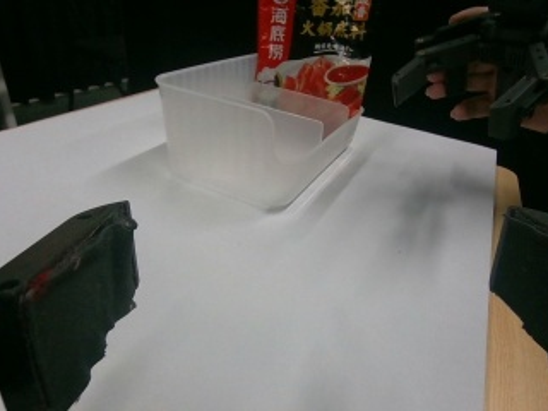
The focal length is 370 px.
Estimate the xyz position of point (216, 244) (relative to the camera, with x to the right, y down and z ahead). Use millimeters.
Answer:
(-44, 30, 289)

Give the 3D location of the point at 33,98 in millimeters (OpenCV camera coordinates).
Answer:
(-1438, -640, 2229)

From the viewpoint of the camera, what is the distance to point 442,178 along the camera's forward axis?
43.0 centimetres

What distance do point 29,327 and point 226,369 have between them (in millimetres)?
157

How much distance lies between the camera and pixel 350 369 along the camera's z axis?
0.683ft

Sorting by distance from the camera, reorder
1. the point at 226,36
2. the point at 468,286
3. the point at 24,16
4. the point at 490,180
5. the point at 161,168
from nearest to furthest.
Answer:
the point at 468,286 → the point at 161,168 → the point at 490,180 → the point at 226,36 → the point at 24,16

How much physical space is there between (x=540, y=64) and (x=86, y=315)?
0.31m

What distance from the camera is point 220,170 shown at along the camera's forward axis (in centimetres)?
33.3

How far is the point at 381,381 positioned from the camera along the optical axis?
8.01 inches

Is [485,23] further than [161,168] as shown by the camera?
No

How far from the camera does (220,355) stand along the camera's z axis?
0.683ft

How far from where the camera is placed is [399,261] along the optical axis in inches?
11.59

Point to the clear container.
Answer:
[259, 129]

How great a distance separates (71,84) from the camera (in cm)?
238.3

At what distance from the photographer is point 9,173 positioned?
34.4 cm

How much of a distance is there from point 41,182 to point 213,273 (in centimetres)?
19.7

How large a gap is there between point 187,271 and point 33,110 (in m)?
2.36

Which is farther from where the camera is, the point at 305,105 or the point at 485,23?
the point at 305,105
